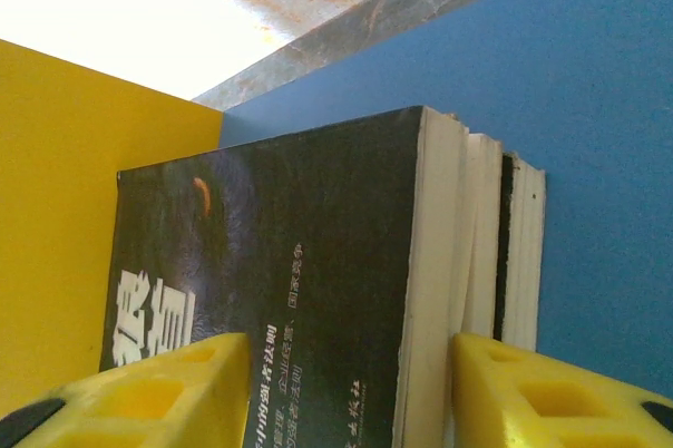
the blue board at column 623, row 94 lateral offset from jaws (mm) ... 65 to the right
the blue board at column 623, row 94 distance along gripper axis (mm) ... 34
